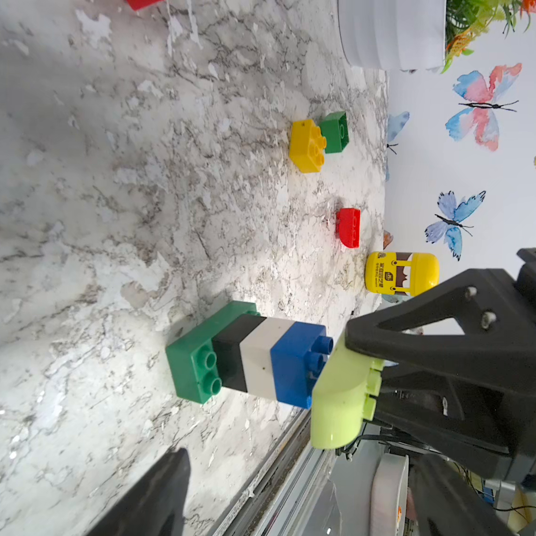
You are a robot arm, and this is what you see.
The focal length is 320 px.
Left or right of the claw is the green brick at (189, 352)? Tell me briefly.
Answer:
Left, as far as I can tell.
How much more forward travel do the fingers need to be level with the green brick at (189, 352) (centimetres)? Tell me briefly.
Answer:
7.1 cm or so.
